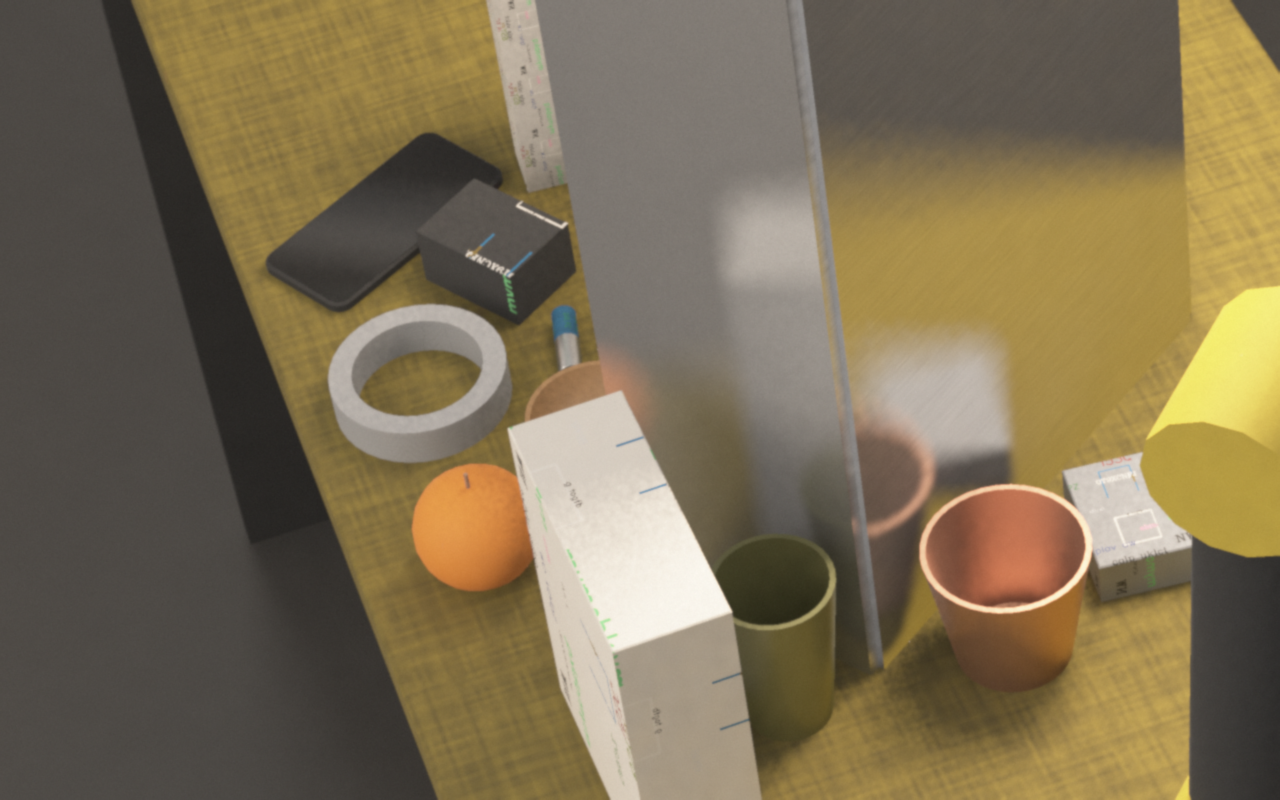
The cup at (782, 631) has a depth from the camera of 2.23 m.
The z-distance from the camera to the box at (496, 251) is 2.53 m.
The spot at (605, 256) is at a depth of 2.23 m.
